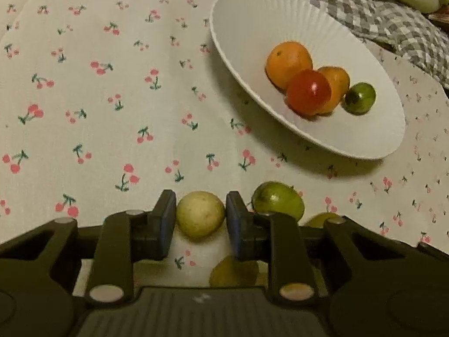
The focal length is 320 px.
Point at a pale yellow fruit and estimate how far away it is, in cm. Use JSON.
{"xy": [199, 211], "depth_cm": 15.5}
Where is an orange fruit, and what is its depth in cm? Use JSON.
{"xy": [288, 58], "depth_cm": 26.1}
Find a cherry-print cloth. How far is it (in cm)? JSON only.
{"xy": [28, 89], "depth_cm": 19.9}
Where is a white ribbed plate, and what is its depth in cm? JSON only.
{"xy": [250, 18], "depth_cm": 29.9}
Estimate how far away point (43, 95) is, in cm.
20.2
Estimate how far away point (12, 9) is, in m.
0.236
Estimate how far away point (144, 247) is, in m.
0.103
